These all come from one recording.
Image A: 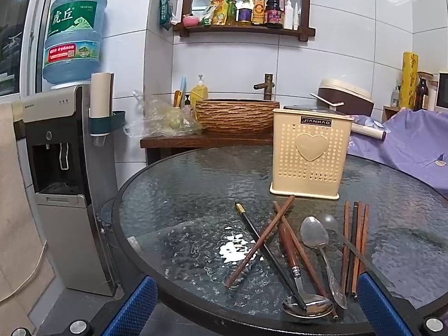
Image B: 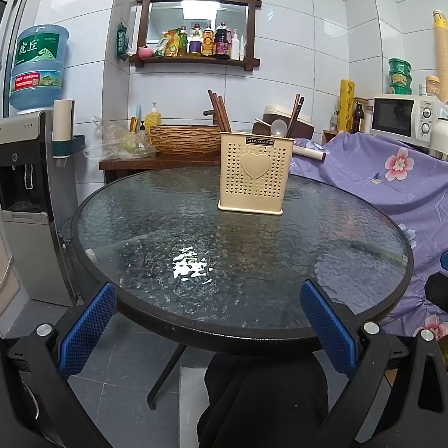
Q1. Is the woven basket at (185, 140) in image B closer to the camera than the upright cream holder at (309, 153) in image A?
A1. No

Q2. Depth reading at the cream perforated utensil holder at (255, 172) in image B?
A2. 42.6 cm

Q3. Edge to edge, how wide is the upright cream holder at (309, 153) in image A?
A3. 13.1 cm

